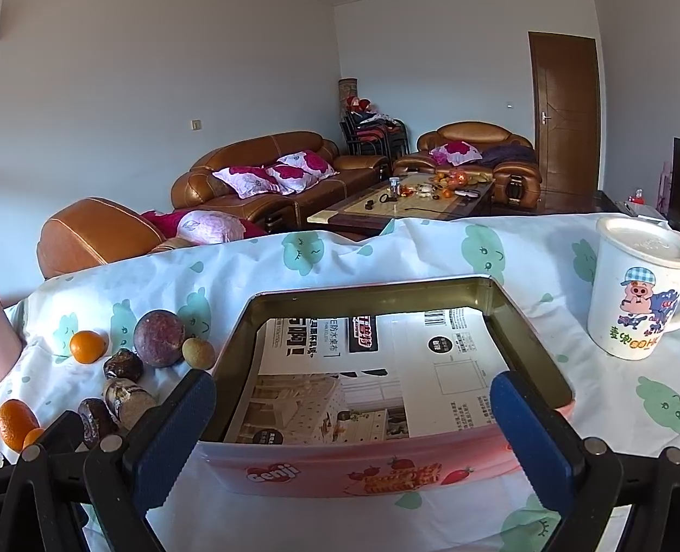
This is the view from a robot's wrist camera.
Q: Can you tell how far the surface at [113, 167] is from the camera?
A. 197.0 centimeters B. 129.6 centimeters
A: A
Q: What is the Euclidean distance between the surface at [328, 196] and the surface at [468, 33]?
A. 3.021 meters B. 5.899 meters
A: A
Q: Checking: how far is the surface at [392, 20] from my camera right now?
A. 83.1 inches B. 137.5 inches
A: B
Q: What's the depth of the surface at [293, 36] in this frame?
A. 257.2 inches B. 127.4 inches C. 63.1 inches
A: B
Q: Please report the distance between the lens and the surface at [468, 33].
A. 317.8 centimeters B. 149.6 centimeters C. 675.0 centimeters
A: A
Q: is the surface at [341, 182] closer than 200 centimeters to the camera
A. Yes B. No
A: B
